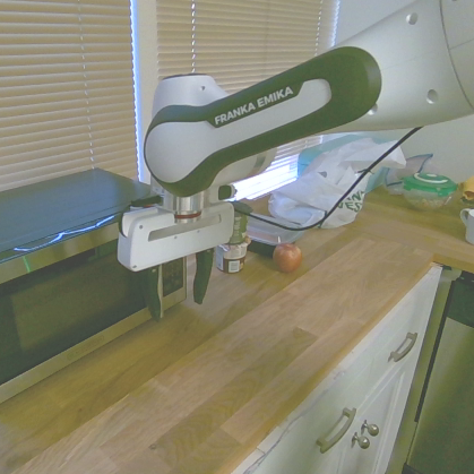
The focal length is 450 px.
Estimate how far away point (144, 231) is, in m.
0.606
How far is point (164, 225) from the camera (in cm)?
62.7
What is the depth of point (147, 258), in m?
0.623
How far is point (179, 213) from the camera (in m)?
0.632
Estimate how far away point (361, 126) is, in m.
0.397
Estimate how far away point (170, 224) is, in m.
0.633
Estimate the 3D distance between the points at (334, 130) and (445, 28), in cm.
10.9
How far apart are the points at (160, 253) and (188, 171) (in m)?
0.193
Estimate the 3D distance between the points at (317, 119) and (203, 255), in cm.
35.4
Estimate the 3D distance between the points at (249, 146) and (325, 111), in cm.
7.6
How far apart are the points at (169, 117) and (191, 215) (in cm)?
19.2
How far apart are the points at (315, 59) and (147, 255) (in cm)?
33.5
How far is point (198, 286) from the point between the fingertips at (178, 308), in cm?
4.8
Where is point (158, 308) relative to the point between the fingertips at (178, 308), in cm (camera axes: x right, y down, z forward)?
-2.8, -0.7, -4.4
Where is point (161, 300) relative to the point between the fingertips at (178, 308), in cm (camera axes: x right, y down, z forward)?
-2.5, -1.9, -4.5
